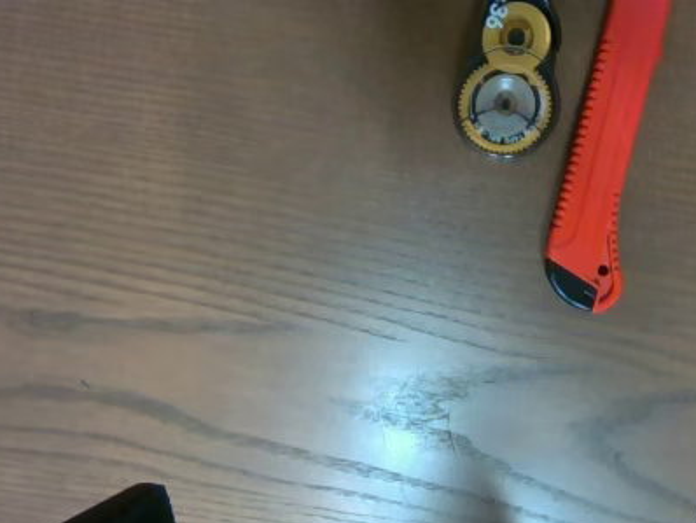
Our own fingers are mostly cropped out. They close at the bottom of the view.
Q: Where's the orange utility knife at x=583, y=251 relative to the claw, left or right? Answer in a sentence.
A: Horizontally, the orange utility knife at x=583, y=251 is offset from the gripper to the right.
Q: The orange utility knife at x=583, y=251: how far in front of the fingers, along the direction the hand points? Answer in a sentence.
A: The fingertips would draw level with the orange utility knife at x=583, y=251 after a forward move of 17.1 cm.
